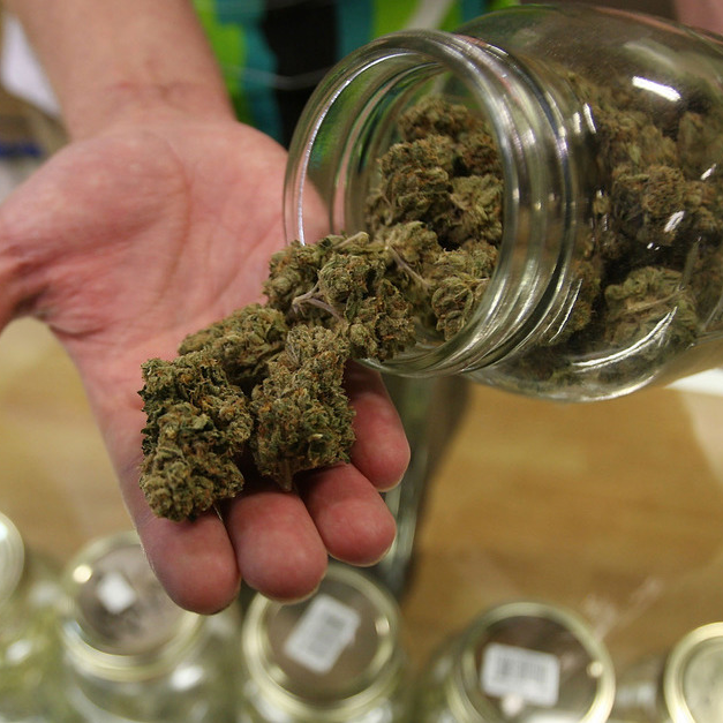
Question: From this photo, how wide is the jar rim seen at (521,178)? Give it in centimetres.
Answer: ~8.4 cm

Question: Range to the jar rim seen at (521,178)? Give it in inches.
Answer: ~9.0 in

